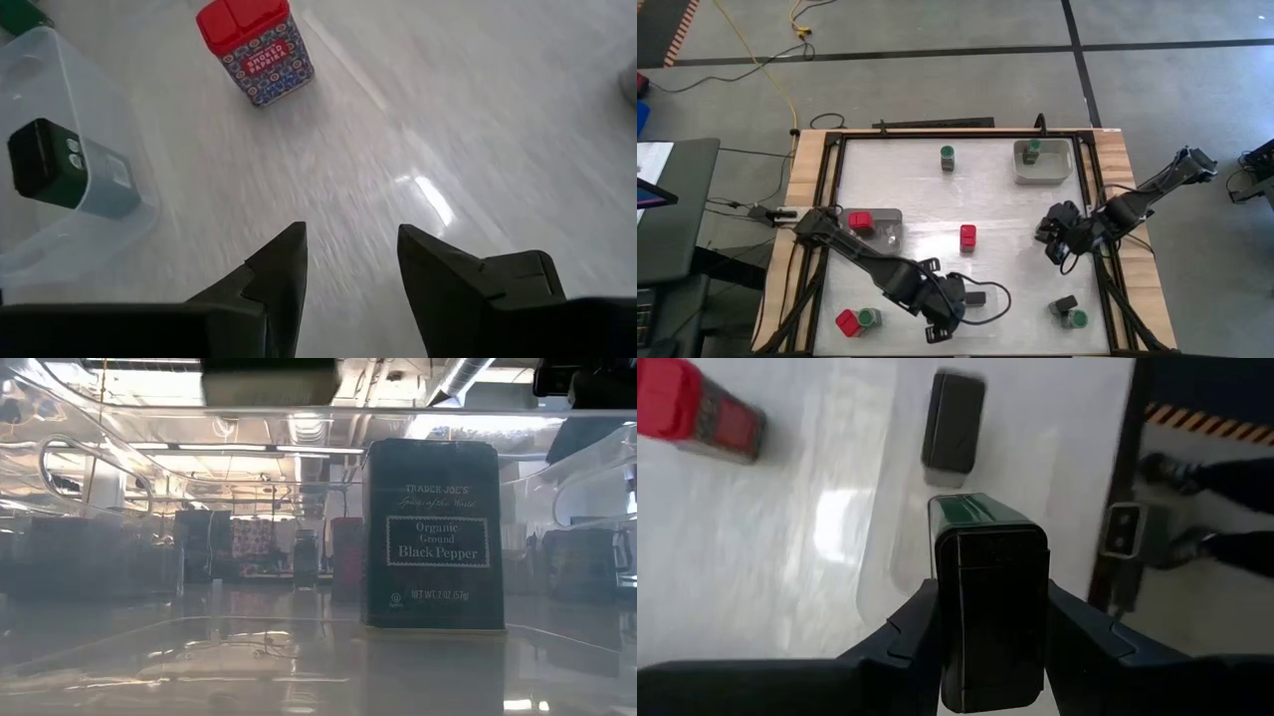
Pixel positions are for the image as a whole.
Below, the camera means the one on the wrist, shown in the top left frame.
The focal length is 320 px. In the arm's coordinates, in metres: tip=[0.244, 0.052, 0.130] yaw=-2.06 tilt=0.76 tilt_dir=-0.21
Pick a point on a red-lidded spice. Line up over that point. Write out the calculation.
Red-lidded spice: pixel (257, 48)
Going straight down, the gripper lands at: (387, 271)
Gap right in the picture ~ -0.081 m
Gap up in the picture ~ 0.158 m
Picture right, in the arm's axes = (cos(yaw), sin(yaw)) = (cos(-2.06), sin(-2.06)) = (-0.470, -0.883)
Picture up, in the arm's axes = (-sin(yaw), cos(yaw)) = (0.883, -0.470)
Move = gap right * picture right + gap up * picture up = -0.081 * (-0.470, -0.883) + 0.158 * (0.883, -0.470) = (0.178, -0.003) m
New position = tip + move = (0.244, 0.052) + (0.178, -0.003) = (0.422, 0.049) m
Distance to move = sqrt(0.178**2 + (-0.003)**2) = 0.178 m
Already lined up (within 0.02 m)? 0.178 >= 0.02, so no
